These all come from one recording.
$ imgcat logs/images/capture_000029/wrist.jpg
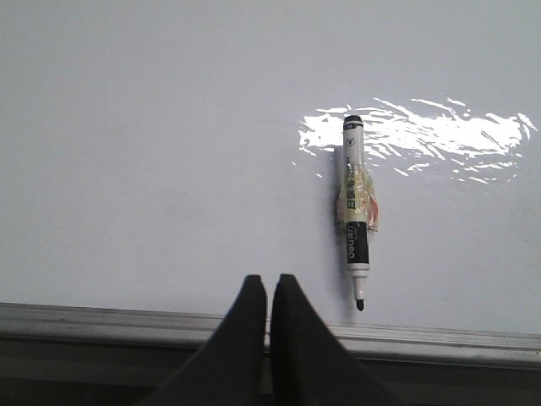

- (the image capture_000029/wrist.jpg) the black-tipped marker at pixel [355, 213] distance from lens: 286mm.
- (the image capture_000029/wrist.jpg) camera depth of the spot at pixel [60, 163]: 321mm.
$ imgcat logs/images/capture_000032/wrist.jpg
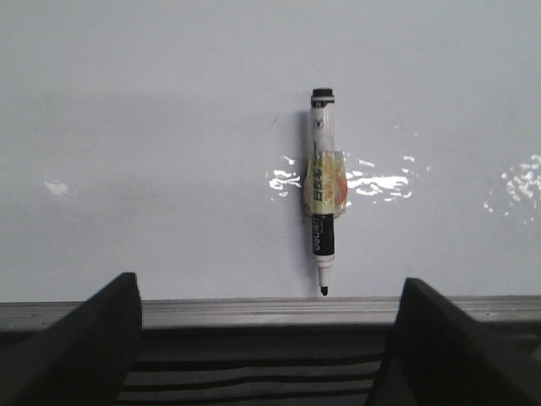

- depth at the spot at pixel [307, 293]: 297mm.
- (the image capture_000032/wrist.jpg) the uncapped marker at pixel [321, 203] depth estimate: 265mm.
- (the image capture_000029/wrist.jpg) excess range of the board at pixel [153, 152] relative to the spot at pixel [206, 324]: 46mm.
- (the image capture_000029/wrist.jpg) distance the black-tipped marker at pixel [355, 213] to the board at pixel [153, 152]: 161mm.
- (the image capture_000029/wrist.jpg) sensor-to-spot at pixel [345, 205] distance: 293mm.
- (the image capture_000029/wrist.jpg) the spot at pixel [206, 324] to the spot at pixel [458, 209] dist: 202mm.
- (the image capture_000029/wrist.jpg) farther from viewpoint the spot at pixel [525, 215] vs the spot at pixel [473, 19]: The spot at pixel [473, 19].
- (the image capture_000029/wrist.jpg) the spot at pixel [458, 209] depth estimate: 316mm.
